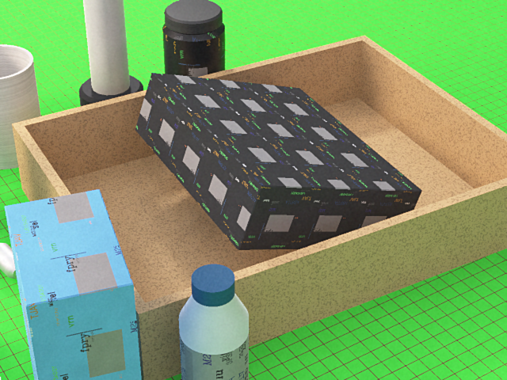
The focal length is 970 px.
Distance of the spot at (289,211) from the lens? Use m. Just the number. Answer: 0.785
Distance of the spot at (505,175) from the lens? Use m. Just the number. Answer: 0.908
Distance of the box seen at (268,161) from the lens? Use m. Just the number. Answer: 0.802
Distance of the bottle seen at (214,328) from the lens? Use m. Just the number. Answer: 0.663
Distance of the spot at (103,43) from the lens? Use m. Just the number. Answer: 1.003
